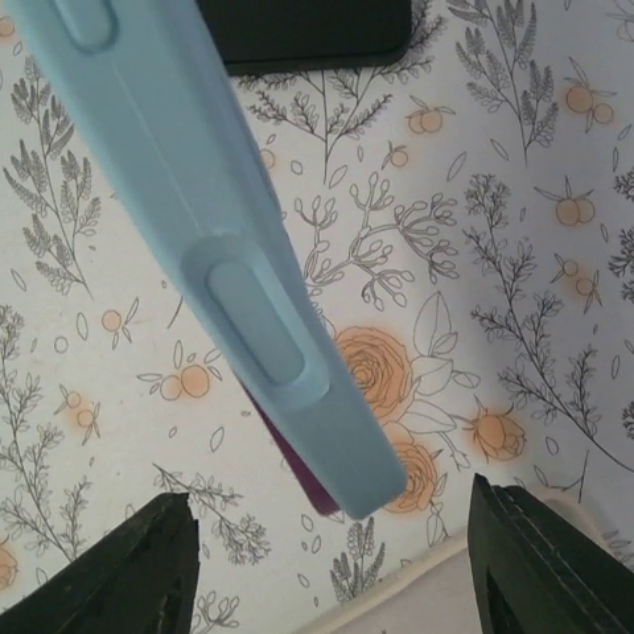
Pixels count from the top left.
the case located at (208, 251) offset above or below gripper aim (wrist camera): 5cm up
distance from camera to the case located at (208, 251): 6cm
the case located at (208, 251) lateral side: Left
